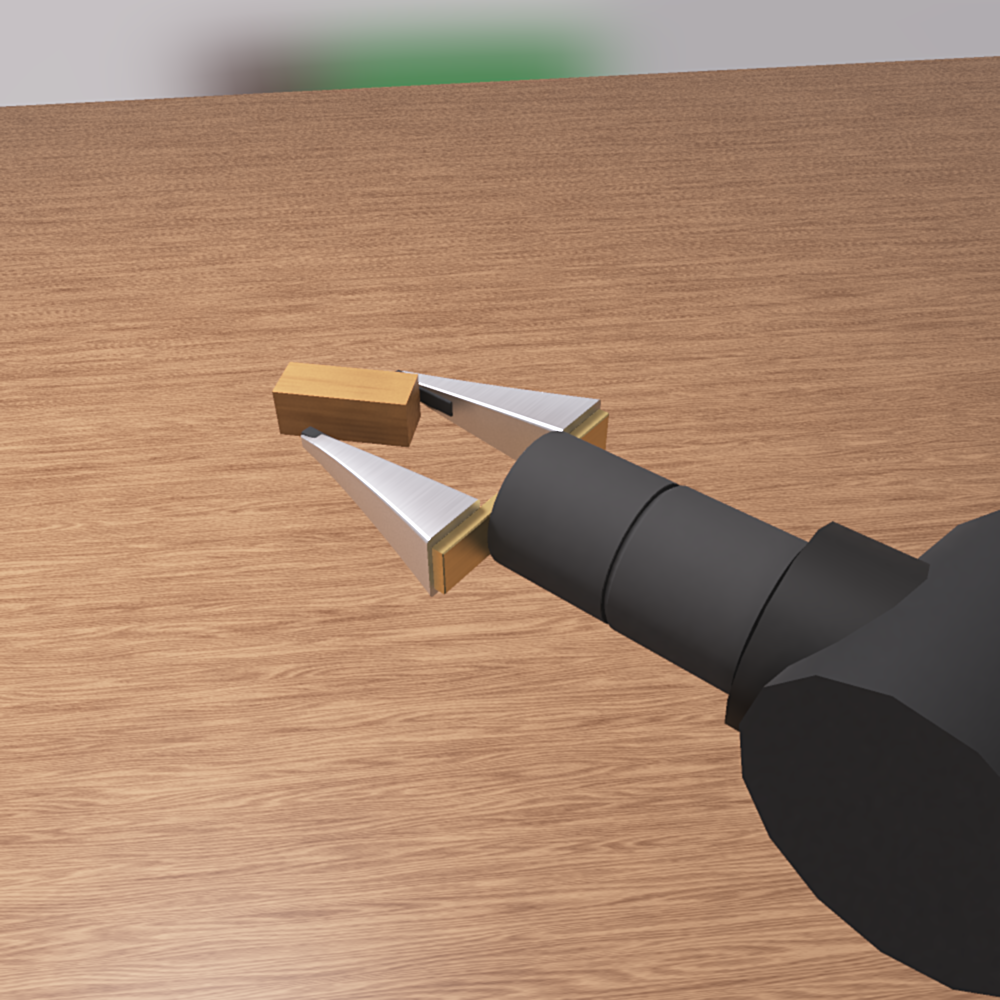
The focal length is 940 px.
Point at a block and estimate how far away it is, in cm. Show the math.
Pixel: (348, 403)
Endpoints: (273, 397), (420, 411)
Span in the image = sqrt((420 - 273)**2 + (411 - 397)**2) = 148 px
Actual span ~ 6.5 cm
Distance from the camera = focal length * actual span / span in the image = 940 * 6.5 / 148 = 41.3 cm
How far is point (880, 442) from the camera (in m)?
1.967
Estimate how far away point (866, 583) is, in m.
0.293
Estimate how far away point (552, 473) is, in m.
0.351
